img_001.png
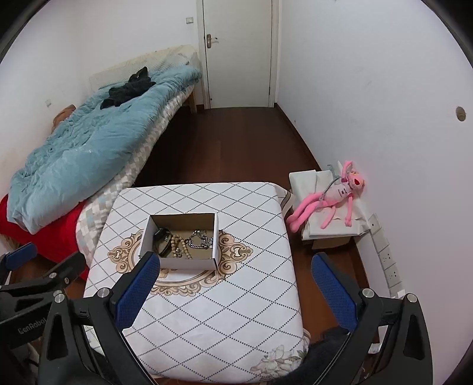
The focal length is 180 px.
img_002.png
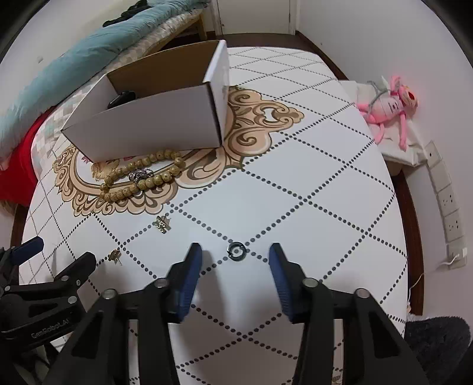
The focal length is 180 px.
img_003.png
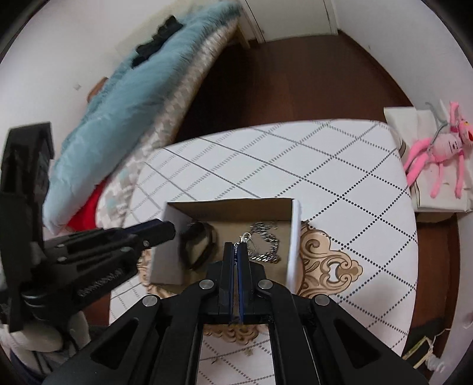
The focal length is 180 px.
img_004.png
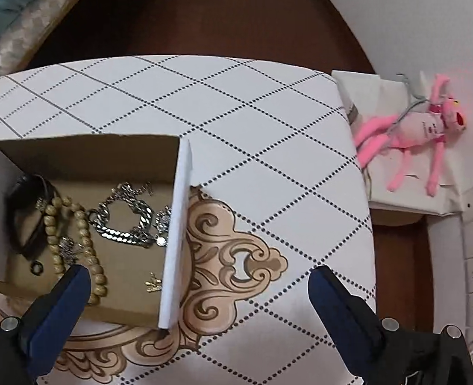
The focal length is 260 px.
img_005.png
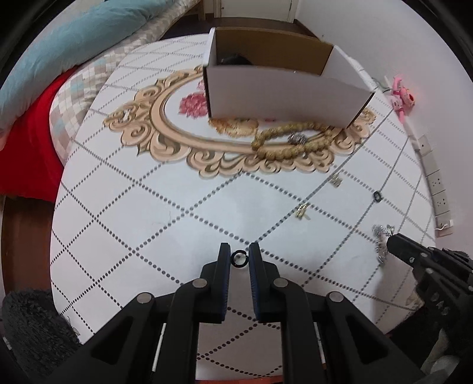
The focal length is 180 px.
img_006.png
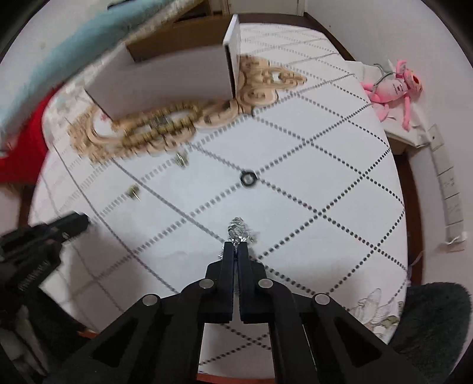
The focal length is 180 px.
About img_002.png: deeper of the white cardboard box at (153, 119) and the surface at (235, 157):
The surface at (235, 157).
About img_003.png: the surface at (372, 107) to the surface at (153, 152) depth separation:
10.3 inches.
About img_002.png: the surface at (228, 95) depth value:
8.0 inches.
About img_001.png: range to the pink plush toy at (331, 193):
32.4 inches.
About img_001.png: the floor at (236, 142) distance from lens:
63.2 inches.
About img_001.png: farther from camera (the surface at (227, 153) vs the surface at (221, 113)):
The surface at (221, 113).
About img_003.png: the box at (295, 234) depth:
6.3 inches.
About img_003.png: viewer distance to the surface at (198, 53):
27.1 inches.
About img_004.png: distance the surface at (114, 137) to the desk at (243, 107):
6.0 inches.
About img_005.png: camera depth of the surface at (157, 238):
5.7 inches.
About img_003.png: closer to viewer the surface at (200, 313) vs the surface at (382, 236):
The surface at (200, 313).
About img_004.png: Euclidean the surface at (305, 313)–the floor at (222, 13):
52.6 inches.
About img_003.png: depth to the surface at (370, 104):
28.0 inches.
